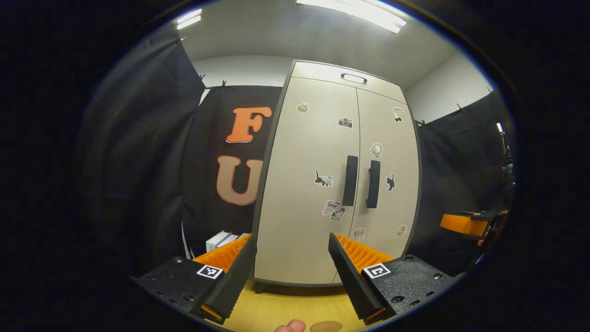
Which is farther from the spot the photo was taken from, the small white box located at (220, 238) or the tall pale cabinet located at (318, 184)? the small white box
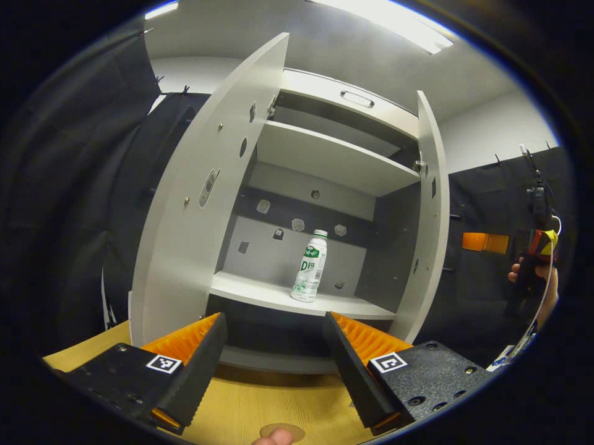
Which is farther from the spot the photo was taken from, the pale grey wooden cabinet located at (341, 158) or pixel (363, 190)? pixel (363, 190)
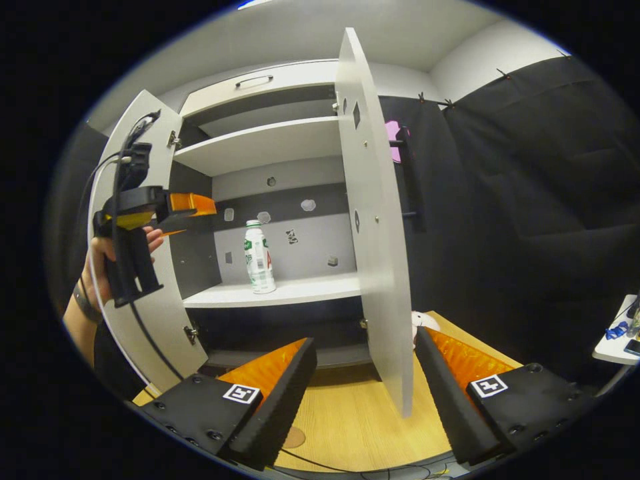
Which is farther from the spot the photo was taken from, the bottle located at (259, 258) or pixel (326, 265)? pixel (326, 265)
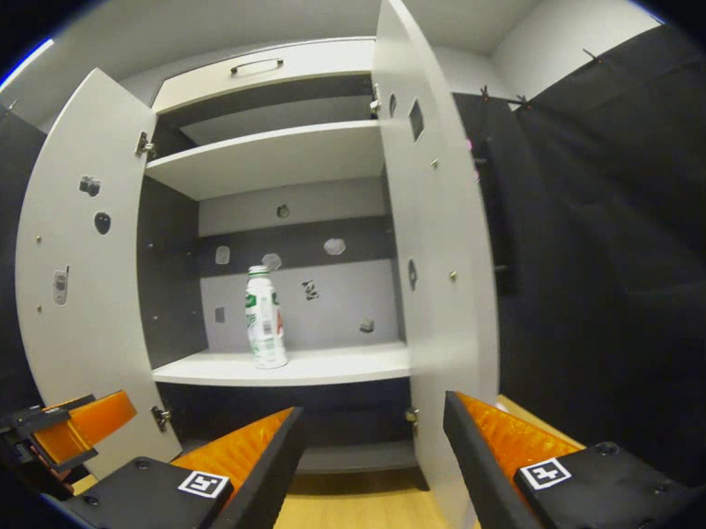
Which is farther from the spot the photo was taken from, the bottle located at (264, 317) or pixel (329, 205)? pixel (329, 205)
